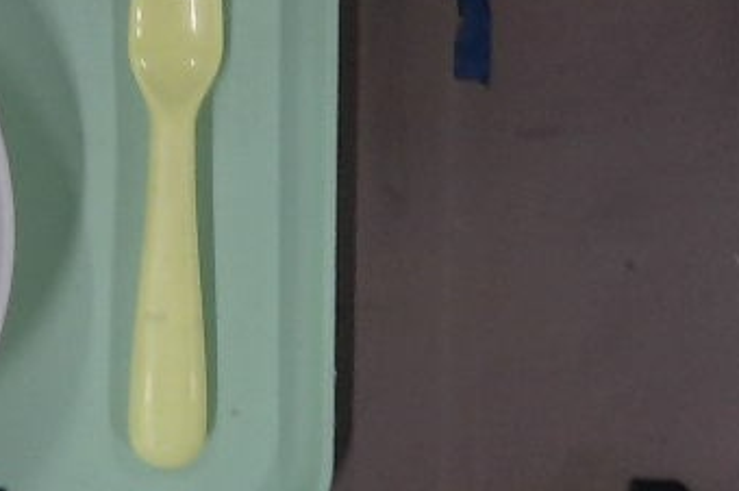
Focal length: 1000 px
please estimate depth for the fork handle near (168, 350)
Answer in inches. About 11.1 in
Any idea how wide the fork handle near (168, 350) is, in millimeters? About 18 mm
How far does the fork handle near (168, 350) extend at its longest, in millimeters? About 102 mm
